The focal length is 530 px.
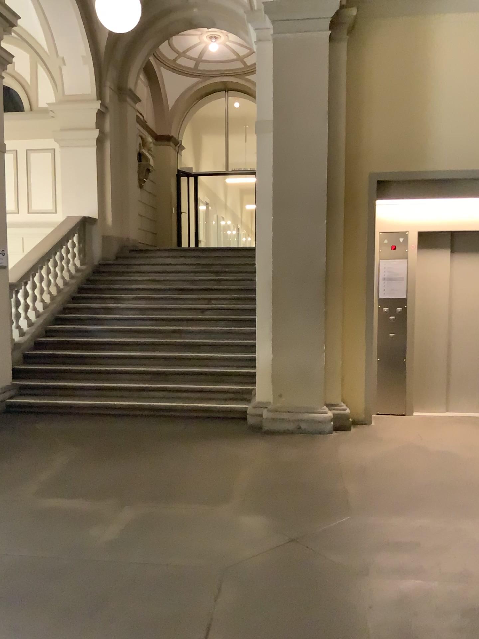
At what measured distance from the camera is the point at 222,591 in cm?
266

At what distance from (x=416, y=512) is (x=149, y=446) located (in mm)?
2411

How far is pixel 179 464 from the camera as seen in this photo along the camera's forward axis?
4445 millimetres

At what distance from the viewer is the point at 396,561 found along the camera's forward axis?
2930 millimetres

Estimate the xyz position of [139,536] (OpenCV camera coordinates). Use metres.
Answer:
(-0.60, 1.36, 3.22)

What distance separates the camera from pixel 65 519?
3.44m

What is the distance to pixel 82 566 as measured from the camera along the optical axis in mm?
2891

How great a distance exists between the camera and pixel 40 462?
175 inches

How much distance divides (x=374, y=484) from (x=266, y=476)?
0.82 meters

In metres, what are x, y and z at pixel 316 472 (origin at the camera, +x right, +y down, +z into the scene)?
(0.63, 1.28, 4.27)

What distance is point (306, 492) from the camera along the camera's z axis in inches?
153

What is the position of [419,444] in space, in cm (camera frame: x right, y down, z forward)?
(167, 122, 493)

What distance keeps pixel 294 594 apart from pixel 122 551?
3.37 feet

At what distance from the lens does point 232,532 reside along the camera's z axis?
129 inches

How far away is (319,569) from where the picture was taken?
2.86 meters
